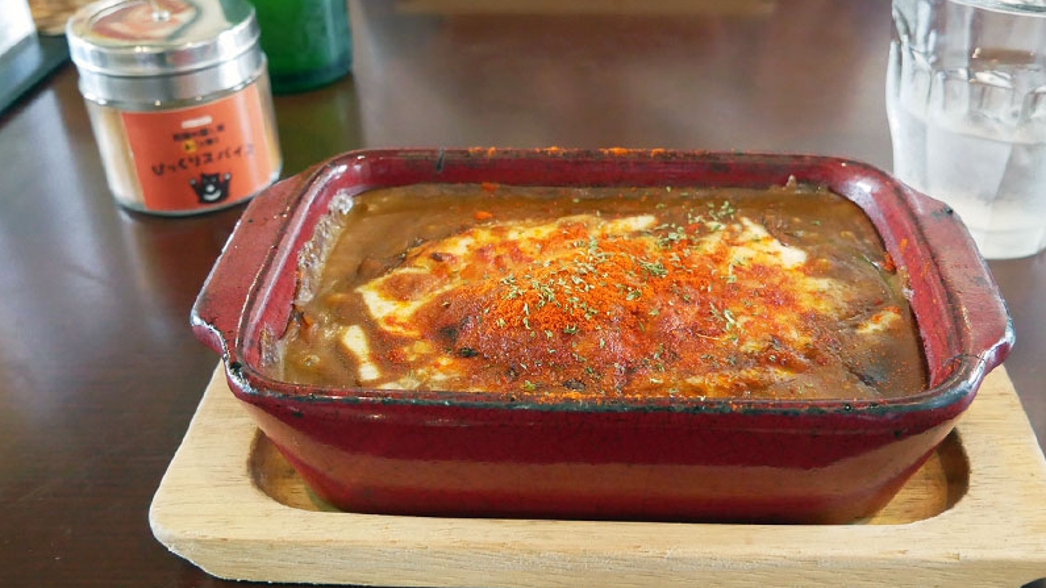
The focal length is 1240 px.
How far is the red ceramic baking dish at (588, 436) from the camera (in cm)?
29.0
